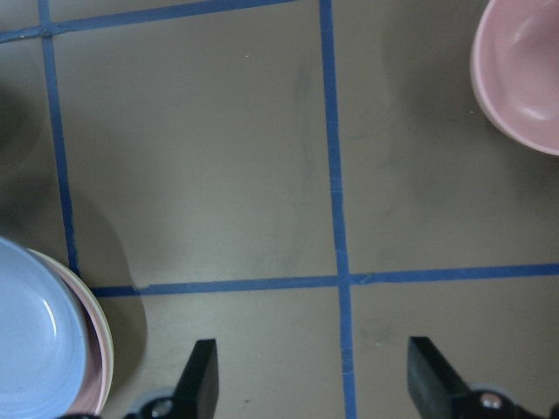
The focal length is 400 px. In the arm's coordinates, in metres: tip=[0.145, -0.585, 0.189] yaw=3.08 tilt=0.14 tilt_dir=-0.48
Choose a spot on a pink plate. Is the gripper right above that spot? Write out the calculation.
Pink plate: pixel (515, 57)
Spot straight below the gripper: (324, 268)
Error right in the image ~ 0.148 m
Error up in the image ~ 0.167 m
Image right, in the arm's axes = (cos(yaw), sin(yaw)) = (cos(3.08), sin(3.08)) = (-0.998, 0.062)
Image up, in the arm's axes = (-sin(yaw), cos(yaw)) = (-0.062, -0.998)
Move = error right * image right + error up * image up = 0.148 * (-0.998, 0.062) + 0.167 * (-0.062, -0.998) = (-0.158, -0.157) m
New position = tip + move = (0.145, -0.585) + (-0.158, -0.157) = (-0.013, -0.742) m
Distance to move = sqrt((-0.158)**2 + (-0.157)**2) = 0.223 m
Lined up (within 0.02 m)? 0.223 >= 0.02, so no
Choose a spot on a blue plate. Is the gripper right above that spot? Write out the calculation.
Blue plate: pixel (44, 335)
Spot straight below the gripper: (324, 268)
Error right in the image ~ -0.264 m
Error up in the image ~ -0.066 m
Image right, in the arm's axes = (cos(yaw), sin(yaw)) = (cos(3.08), sin(3.08)) = (-0.998, 0.062)
Image up, in the arm's axes = (-sin(yaw), cos(yaw)) = (-0.062, -0.998)
Move = error right * image right + error up * image up = -0.264 * (-0.998, 0.062) + (-0.066) * (-0.062, -0.998) = (0.268, 0.050) m
New position = tip + move = (0.145, -0.585) + (0.268, 0.050) = (0.413, -0.535) m
Distance to move = sqrt(0.268**2 + 0.050**2) = 0.273 m
Lined up (within 0.02 m)? 0.273 >= 0.02, so no
